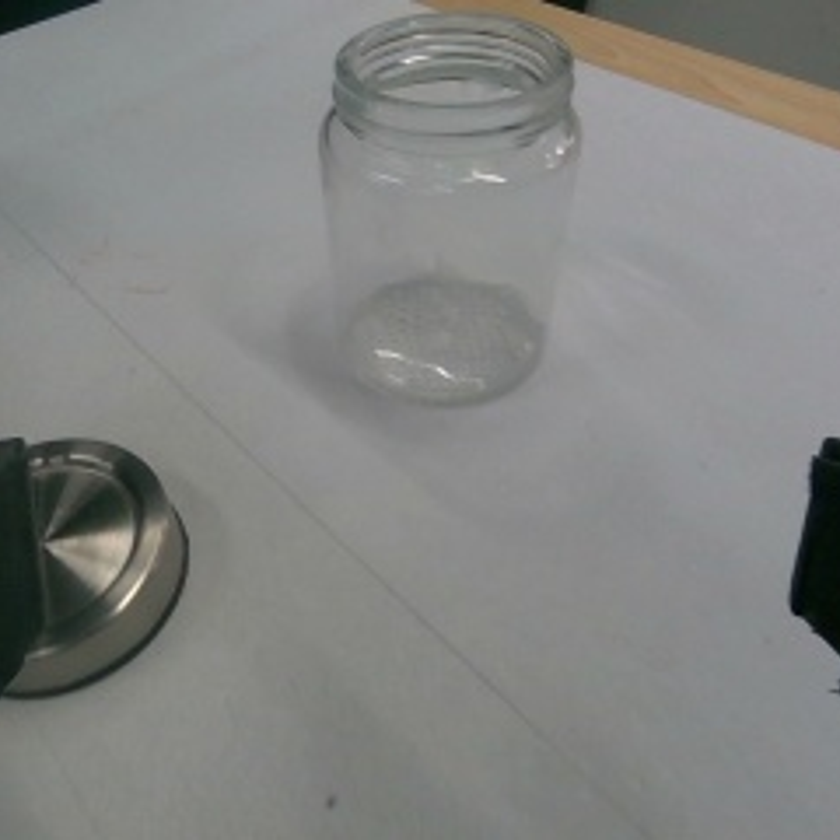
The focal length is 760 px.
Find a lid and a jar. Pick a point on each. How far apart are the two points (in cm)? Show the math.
Lid: at (85, 558), depth ≈ 20.5 cm
Jar: at (449, 208), depth ≈ 21.1 cm
Gap in the image plane ≈ 13.8 cm
Depth gap = 21.1 - 20.5 = 0.6 cm
Total distance = √(gap in the image plane² + depth gap²) = √(13.8² + 0.6²) = 13.8 cm
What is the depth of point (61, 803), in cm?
18.0
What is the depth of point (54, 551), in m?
0.208
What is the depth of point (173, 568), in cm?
21.2
